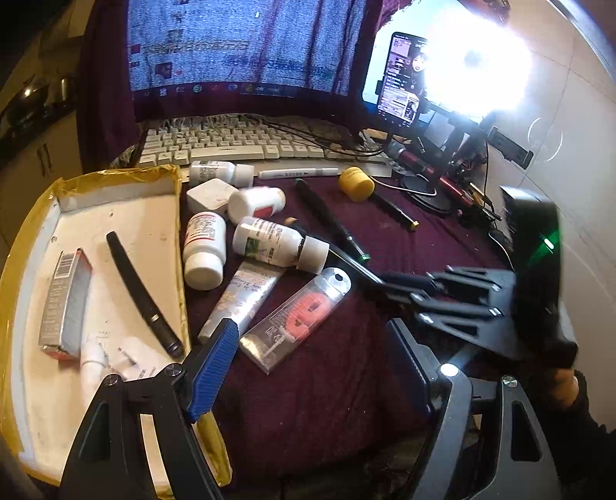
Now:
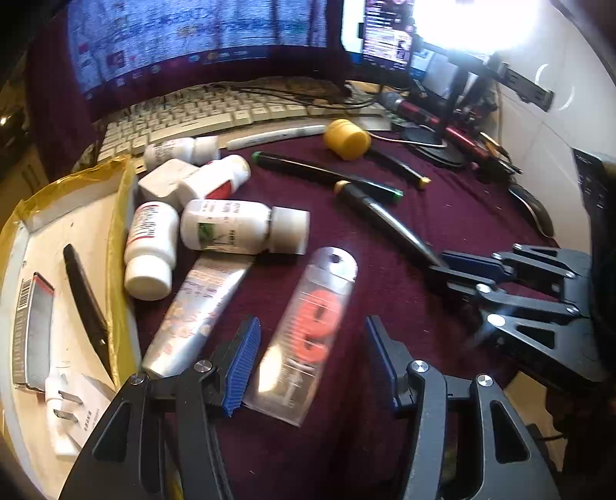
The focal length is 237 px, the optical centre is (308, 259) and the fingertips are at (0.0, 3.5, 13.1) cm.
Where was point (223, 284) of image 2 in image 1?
[265, 284]
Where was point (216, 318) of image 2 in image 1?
[259, 306]
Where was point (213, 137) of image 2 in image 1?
[251, 166]
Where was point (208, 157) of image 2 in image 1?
[245, 182]
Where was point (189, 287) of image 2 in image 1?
[239, 282]
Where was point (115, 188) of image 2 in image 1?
[160, 192]
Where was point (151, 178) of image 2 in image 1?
[198, 191]
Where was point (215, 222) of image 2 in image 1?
[261, 239]
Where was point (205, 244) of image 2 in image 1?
[248, 252]
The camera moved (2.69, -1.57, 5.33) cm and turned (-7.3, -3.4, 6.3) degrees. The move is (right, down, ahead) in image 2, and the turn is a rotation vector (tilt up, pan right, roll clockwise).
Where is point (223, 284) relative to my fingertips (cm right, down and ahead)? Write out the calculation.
Match in image 1: (265, 284)
Lens distortion: small
With the camera's turn undone = (265, 284) rotated by (7.3, 3.4, -6.3) degrees = (281, 257)
Parallax in x = 281 - 223 = 58 px
Pixels from centre = 281 - 308 = -27 px
Depth = (focal length * move right - pixels from centre * move ahead) / parallax = (237 * 2.69 - (-27) * 5.33) / 58 = (637.53 - (-143.91)) / 58 = 781.44 / 58 = 13.5 cm
Right of the camera ~ -5.1 cm
Down from the camera ~ 1.5 cm
From the fingertips = (right, down, depth) - fingertips = (-5.1, 1.5, 13.5) - (0.0, 3.5, 13.1) = (-5.1, -2.0, 0.4) cm
If I closed now, would that point be between the fingertips? no
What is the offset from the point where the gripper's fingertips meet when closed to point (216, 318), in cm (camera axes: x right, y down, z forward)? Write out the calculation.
Match in image 1: (259, 306)
Lens distortion: small
With the camera's turn undone = (259, 306) rotated by (7.3, 3.4, -6.3) degrees = (278, 279)
Parallax in x = 278 - 216 = 62 px
Pixels from centre = 278 - 308 = -30 px
Depth = (focal length * move right - pixels from centre * move ahead) / parallax = (237 * 2.69 - (-30) * 5.33) / 62 = (637.53 - (-159.9)) / 62 = 797.43 / 62 = 12.9 cm
Right of the camera ~ -5.4 cm
Down from the camera ~ 3.5 cm
From the fingertips = (right, down, depth) - fingertips = (-5.4, 3.5, 12.9) - (0.0, 3.5, 13.1) = (-5.4, 0.0, -0.2) cm
If I closed now, would that point be between the fingertips? no
